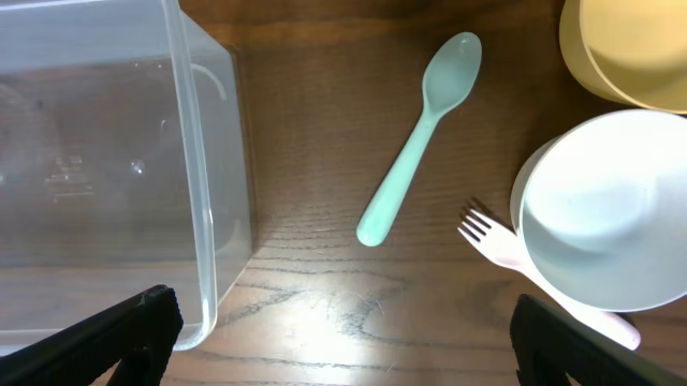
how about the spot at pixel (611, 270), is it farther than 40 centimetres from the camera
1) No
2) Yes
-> 1
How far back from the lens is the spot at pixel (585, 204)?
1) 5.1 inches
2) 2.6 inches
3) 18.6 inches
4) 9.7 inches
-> 4
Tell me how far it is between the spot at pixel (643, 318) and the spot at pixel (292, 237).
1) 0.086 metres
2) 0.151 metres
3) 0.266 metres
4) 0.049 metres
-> 3
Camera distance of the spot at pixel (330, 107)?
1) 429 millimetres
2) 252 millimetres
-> 2
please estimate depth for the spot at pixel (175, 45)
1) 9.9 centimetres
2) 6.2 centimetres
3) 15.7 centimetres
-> 3
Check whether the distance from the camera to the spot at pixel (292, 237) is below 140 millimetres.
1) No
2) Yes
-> 1
